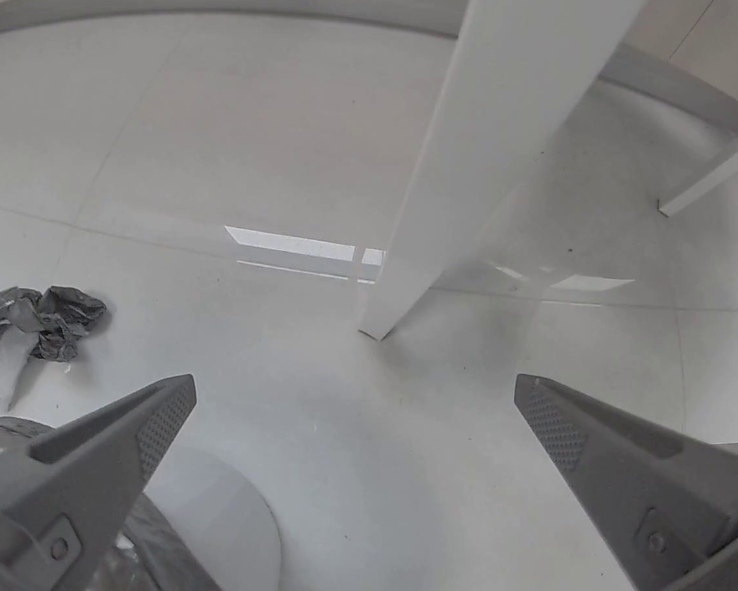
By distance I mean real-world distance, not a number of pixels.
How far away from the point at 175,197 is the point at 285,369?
0.773ft

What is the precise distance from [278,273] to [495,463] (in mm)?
291

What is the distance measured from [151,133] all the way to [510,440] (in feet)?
1.861

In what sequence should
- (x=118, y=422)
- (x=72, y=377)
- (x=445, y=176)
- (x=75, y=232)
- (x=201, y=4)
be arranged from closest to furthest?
1. (x=118, y=422)
2. (x=445, y=176)
3. (x=72, y=377)
4. (x=75, y=232)
5. (x=201, y=4)

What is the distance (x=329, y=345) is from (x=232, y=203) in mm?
192

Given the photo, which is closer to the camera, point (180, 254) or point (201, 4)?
point (180, 254)

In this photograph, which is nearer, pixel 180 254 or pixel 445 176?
pixel 445 176

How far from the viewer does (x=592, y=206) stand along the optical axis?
0.411m

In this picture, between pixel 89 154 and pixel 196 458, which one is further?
pixel 89 154

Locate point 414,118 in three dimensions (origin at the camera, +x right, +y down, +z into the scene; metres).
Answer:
(0.065, -0.237, 0.414)

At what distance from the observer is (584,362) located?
1.165 ft

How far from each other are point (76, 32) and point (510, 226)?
0.889m

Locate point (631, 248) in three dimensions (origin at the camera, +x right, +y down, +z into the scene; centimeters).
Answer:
(36.6, -4.6, 40.0)

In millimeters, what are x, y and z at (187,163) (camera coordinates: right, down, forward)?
(-227, -155, 362)

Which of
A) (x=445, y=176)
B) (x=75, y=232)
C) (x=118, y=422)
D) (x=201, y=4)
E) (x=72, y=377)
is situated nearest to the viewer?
(x=118, y=422)

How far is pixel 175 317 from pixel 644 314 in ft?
1.834

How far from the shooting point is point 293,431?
12.20 inches

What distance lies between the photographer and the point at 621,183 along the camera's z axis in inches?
16.87

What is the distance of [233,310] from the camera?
32.9 centimetres

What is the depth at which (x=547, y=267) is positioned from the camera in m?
0.379

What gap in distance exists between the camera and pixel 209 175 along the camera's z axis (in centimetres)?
36.1

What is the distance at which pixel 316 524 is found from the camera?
291 mm

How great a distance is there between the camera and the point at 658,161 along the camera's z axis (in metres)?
0.456
